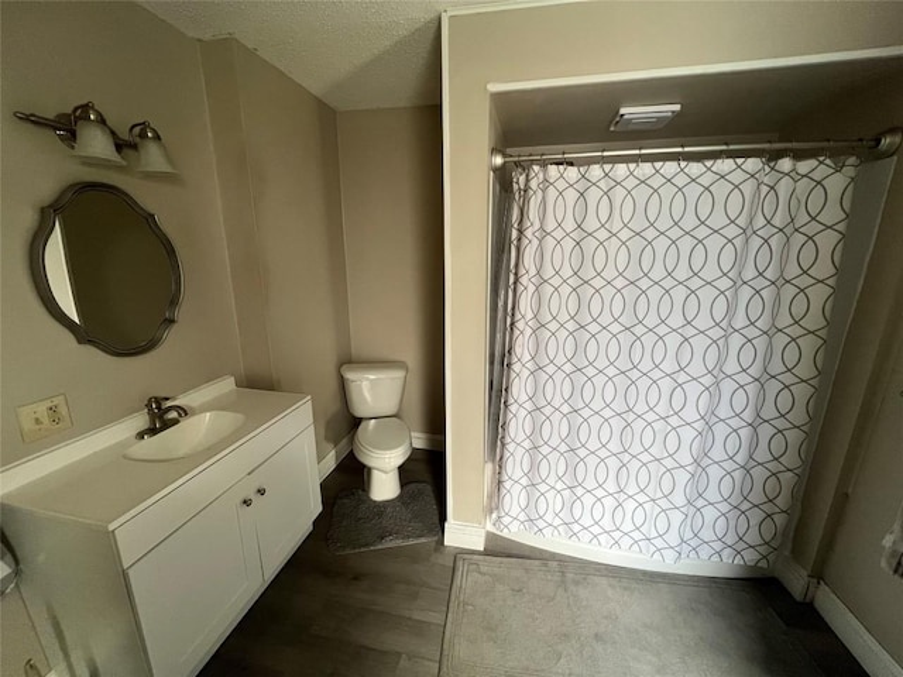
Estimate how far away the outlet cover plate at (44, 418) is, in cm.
112.3
